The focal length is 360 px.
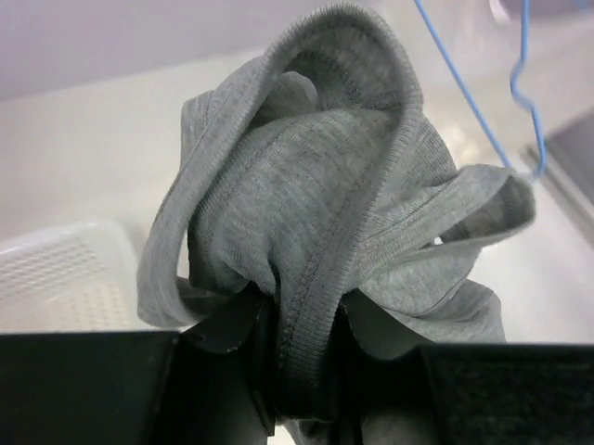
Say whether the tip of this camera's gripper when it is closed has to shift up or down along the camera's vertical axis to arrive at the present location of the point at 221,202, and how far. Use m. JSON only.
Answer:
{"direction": "up", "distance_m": 0.026}

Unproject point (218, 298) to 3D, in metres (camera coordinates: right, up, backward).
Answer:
(-0.029, -0.026, -0.124)

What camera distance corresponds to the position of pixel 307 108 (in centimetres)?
12.6

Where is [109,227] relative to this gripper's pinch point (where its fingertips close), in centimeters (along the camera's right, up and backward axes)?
(-21.9, 1.4, -25.9)

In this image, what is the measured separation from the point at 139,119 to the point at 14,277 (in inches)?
11.87

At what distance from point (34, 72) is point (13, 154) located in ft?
0.435

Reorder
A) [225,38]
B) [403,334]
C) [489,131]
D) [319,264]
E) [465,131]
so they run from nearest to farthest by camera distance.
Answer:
[403,334], [319,264], [489,131], [465,131], [225,38]

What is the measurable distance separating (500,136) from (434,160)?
1.451ft

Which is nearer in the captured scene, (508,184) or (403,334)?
(403,334)

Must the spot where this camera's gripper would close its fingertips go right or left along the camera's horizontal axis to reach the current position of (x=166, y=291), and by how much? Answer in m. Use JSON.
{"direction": "left", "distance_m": 0.045}

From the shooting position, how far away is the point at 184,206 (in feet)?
0.359

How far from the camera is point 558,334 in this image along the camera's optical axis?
534mm

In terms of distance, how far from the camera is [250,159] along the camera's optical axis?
0.112 m

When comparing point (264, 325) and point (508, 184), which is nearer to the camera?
point (264, 325)

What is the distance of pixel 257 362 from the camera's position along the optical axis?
8.0 cm

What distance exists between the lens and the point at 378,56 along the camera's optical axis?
114 mm

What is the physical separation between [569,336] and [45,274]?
72.4 cm

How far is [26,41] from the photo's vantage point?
0.512 meters

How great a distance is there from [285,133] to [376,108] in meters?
0.032

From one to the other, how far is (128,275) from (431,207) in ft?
1.184

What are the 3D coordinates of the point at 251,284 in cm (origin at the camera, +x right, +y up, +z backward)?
(-1.6, -1.9, -11.6)

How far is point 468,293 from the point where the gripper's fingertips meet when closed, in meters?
0.070

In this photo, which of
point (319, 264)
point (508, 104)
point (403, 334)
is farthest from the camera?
point (508, 104)

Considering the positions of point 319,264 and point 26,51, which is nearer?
point 319,264

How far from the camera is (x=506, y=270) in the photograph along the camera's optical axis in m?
0.564

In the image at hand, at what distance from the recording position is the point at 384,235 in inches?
4.43

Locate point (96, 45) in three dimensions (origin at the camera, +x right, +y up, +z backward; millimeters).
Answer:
(-320, 277, -560)
